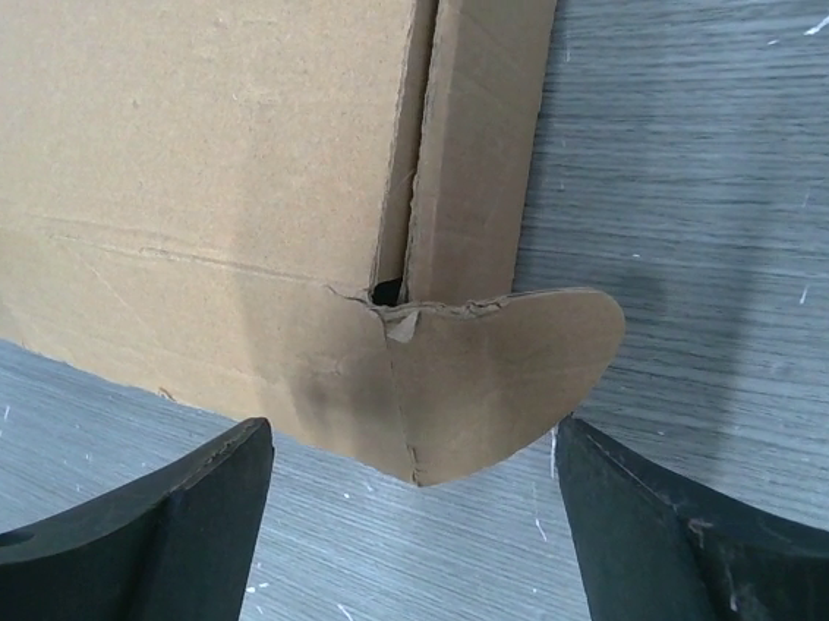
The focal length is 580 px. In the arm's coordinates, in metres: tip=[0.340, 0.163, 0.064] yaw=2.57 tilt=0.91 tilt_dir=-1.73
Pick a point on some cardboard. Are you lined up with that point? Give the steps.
Cardboard: at (198, 182)
Going straight down, the gripper lands at: (408, 427)
Offset right in the picture ≈ -0.051 m
Offset up in the picture ≈ 0.064 m
Picture right, in the arm's axes = (cos(yaw), sin(yaw)) = (cos(2.57), sin(2.57)) = (-0.841, 0.541)
Picture up, in the arm's axes = (-sin(yaw), cos(yaw)) = (-0.541, -0.841)
Move = offset right · picture right + offset up · picture up = -0.051 · (-0.841, 0.541) + 0.064 · (-0.541, -0.841) = (0.008, -0.081) m
New position = tip + move = (0.340, 0.163) + (0.008, -0.081) = (0.348, 0.082) m
Length of the move = √(0.008² + (-0.081)²) = 0.081 m
Lined up (within 0.02 m)? 0.081 ≥ 0.02, so no
